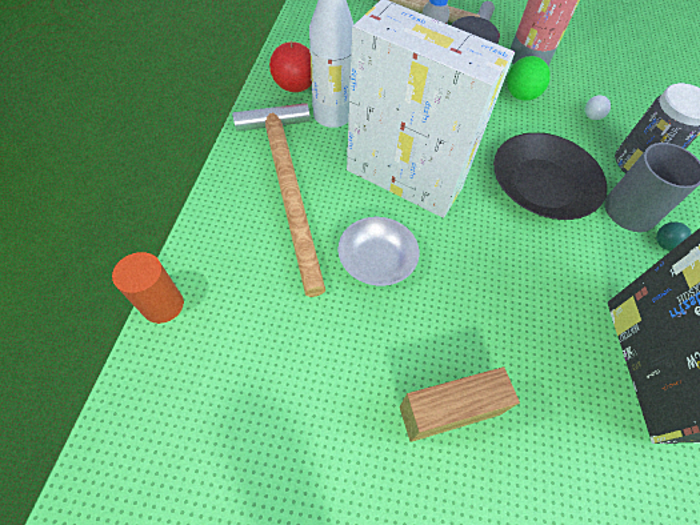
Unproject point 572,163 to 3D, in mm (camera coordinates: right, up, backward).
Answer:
(336, 149, -656)

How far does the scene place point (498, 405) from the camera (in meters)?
0.421

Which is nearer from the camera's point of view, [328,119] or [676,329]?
[676,329]

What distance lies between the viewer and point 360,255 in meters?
0.568

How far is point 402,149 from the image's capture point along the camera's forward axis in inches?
21.78

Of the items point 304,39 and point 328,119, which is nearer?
point 328,119

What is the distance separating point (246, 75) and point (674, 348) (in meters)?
1.854

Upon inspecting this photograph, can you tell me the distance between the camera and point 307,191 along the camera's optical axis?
0.623 metres

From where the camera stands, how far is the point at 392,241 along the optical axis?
578mm

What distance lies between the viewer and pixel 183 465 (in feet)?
1.449

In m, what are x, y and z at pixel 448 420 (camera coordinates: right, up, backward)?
(0.094, -0.150, -0.413)

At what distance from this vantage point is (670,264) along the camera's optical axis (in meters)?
0.443

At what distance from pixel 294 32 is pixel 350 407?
66.2cm

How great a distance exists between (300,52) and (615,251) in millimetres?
534

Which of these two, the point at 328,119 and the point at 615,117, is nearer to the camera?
the point at 328,119

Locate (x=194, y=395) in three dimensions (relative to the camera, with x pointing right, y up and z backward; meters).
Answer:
(-0.165, -0.141, -0.477)

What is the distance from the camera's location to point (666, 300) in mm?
447

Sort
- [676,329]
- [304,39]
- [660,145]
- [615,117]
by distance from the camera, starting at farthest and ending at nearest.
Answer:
[304,39] → [615,117] → [660,145] → [676,329]

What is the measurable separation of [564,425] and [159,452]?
16.71 inches

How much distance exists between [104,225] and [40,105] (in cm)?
65.6

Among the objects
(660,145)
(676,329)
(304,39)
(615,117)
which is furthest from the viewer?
(304,39)

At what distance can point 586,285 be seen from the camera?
0.560 metres

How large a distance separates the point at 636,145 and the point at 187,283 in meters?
0.644
